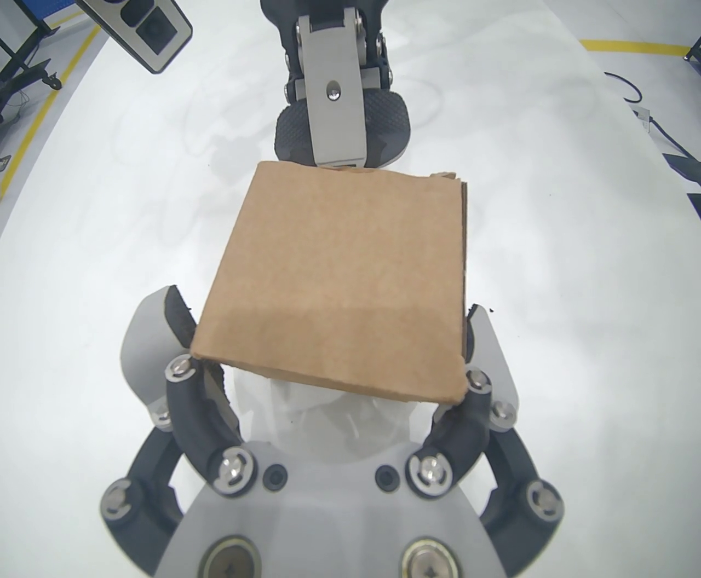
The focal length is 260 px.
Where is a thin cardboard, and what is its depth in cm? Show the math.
Position in the image: (339, 285)
Endpoints: (217, 272), (464, 289)
Span in pixels = sqrt((464 - 217)^2 + (289 - 272)^2) = 248 px
Actual span: about 8.0 cm
Distance = focal length * actual span / span in pixels = 260 * 8.0 / 248 = 8.4 cm
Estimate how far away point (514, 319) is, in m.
0.154
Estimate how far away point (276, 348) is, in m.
0.075
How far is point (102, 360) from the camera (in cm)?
16.6
